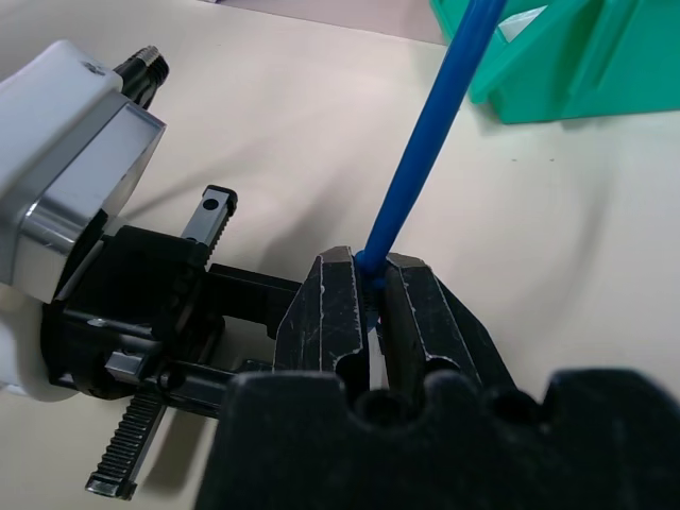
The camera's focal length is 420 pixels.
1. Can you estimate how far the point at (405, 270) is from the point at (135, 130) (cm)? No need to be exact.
7 cm
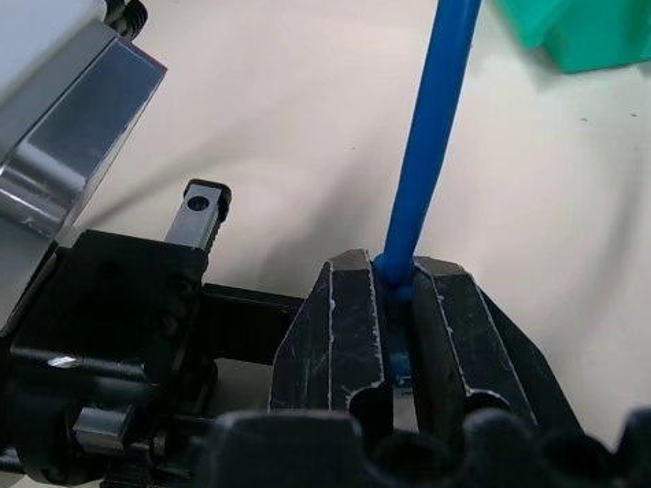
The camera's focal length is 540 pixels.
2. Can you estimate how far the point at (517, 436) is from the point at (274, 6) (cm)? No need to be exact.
28 cm
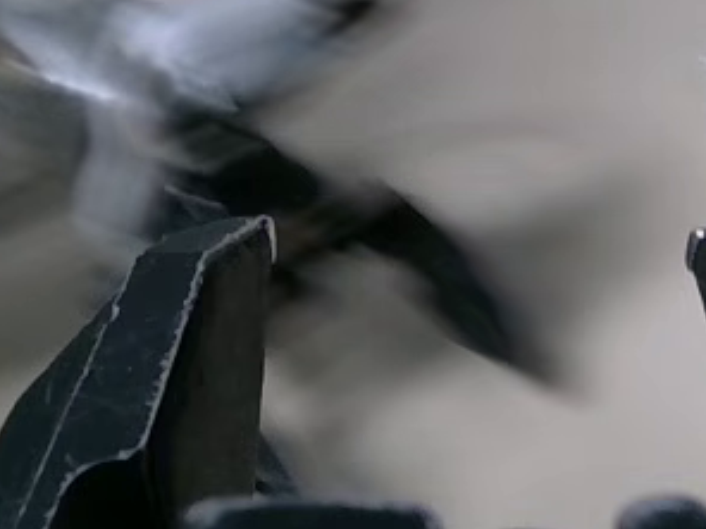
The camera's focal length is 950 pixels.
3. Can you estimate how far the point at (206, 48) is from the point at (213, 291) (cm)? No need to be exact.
19 cm
